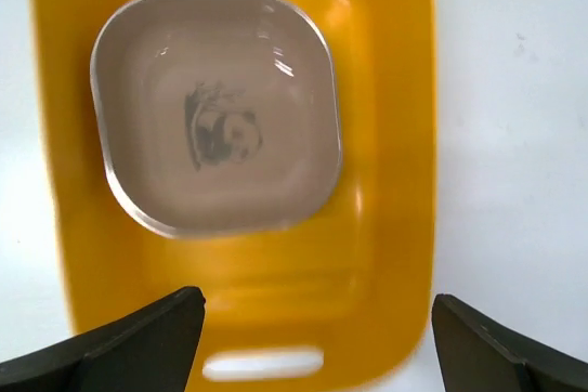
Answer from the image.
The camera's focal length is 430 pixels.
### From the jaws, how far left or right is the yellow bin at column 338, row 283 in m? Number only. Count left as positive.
-0.010

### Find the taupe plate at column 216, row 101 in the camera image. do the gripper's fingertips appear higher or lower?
lower

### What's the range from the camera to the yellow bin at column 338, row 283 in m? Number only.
0.363

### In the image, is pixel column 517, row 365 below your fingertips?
yes

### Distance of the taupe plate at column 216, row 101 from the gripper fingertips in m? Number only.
0.198

